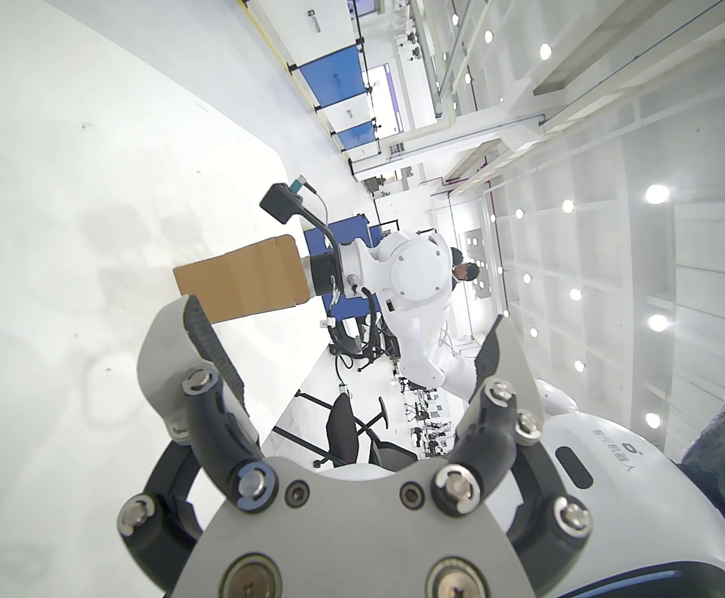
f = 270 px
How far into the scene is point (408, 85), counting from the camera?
517 cm
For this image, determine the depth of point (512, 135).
461 cm
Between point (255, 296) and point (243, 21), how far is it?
368 cm
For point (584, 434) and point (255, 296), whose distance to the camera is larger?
point (584, 434)
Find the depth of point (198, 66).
166 cm
